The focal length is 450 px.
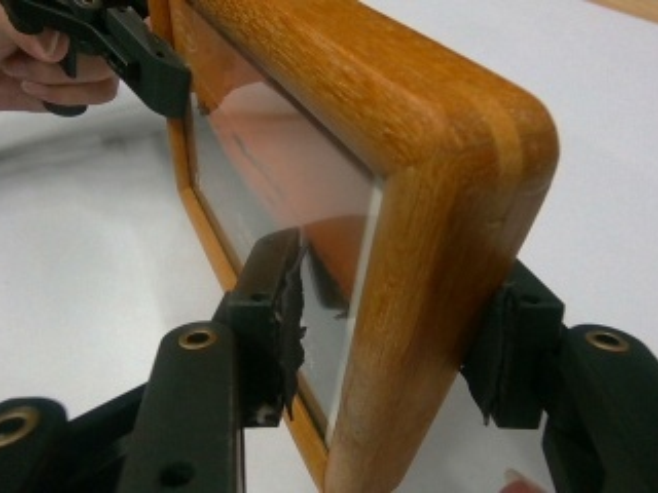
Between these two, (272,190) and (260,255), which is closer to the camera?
(260,255)

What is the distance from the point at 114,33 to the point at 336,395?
0.159m

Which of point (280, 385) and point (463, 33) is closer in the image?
point (280, 385)

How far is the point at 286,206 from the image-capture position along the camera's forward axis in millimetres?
101

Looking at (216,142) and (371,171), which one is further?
(216,142)

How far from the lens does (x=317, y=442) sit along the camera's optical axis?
0.128 m

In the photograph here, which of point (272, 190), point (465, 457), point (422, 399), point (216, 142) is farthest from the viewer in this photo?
point (216, 142)

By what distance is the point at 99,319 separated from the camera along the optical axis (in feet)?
0.662

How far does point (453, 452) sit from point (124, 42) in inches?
7.43

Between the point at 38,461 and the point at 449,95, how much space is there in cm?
6.5

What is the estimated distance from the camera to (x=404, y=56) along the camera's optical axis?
0.064m

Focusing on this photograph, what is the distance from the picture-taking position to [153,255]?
22.4cm

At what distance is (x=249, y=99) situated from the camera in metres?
0.108

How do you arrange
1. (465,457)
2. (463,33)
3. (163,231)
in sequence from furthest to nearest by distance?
(463,33), (163,231), (465,457)

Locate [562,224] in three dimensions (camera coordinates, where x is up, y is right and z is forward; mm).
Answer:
(10, 107, 203)

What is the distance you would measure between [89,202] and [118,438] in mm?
230

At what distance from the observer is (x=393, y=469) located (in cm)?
9.9

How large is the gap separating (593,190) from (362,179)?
192mm

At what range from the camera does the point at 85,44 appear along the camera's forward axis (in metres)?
0.180

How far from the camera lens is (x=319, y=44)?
0.227ft

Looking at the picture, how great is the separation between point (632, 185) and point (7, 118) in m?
0.416

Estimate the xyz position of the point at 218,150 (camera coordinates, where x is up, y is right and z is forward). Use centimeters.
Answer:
(3.6, -4.1, 16.6)

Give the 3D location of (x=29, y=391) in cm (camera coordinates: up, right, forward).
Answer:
(-5.9, -12.2, 18.1)
